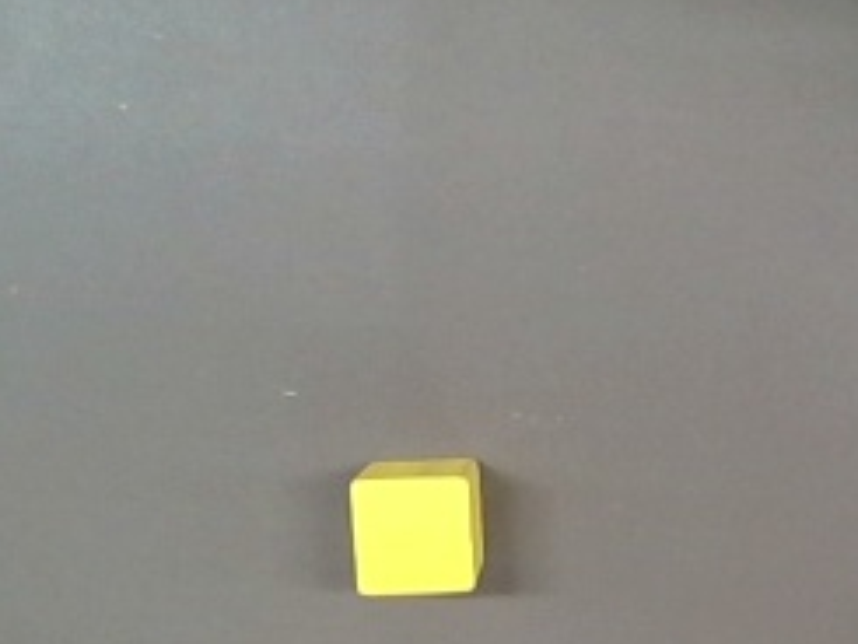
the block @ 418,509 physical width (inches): 2.1
